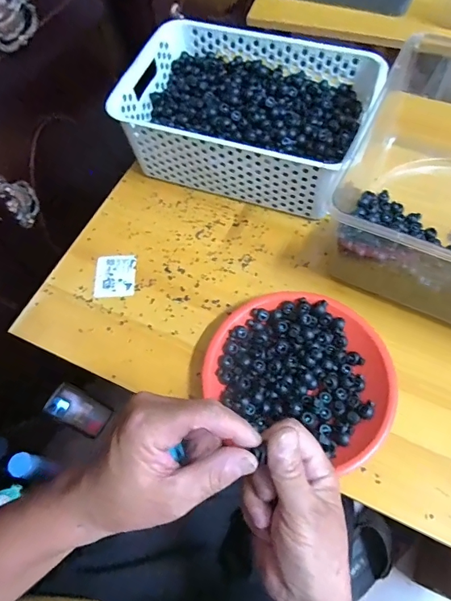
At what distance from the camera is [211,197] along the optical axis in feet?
1.842

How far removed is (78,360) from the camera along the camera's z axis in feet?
1.538

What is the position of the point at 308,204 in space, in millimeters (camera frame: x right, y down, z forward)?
(105, -122, 512)

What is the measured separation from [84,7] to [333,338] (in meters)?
0.482

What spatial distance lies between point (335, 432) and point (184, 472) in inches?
7.84

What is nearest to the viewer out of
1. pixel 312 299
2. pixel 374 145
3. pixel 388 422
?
pixel 388 422

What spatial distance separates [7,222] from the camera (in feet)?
1.769

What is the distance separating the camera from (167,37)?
56.4 cm

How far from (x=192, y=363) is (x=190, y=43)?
0.457 meters

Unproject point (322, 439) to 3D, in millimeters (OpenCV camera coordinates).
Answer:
(96, 137, 400)

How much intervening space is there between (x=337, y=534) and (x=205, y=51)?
2.004 feet

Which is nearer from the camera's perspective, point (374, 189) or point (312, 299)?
point (312, 299)

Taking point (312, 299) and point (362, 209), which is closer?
point (312, 299)

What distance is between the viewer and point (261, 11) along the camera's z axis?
768 millimetres

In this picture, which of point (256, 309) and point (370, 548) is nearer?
point (256, 309)

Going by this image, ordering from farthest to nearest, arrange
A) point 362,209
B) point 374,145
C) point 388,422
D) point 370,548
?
point 370,548 > point 374,145 > point 362,209 > point 388,422

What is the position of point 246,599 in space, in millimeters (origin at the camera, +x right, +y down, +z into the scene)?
(21, 293, 397)

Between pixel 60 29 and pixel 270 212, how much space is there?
0.328 m

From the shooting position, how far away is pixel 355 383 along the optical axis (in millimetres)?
427

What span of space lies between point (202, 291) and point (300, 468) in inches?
10.69

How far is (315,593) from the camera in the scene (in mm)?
259

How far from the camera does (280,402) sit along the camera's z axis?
0.421m

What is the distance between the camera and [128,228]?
21.64 inches
